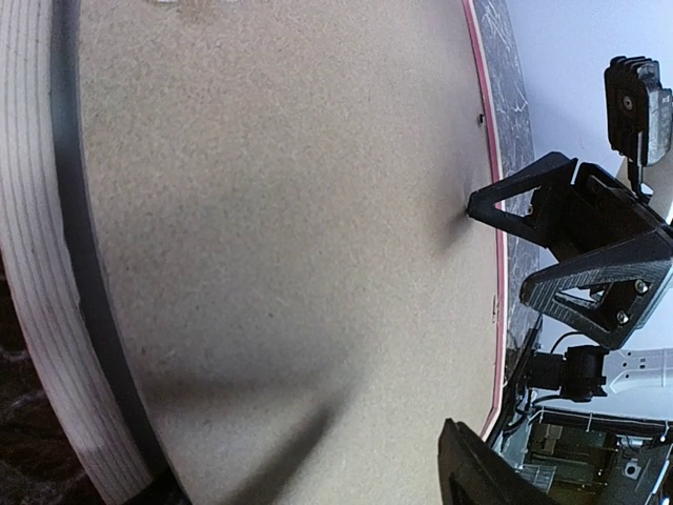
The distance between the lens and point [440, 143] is 7.6 inches.
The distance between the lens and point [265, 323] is 4.0 inches.
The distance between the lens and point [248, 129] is 3.7 inches.
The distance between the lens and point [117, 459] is 2.6 inches.
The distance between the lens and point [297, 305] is 4.4 inches.
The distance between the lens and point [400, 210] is 6.2 inches.
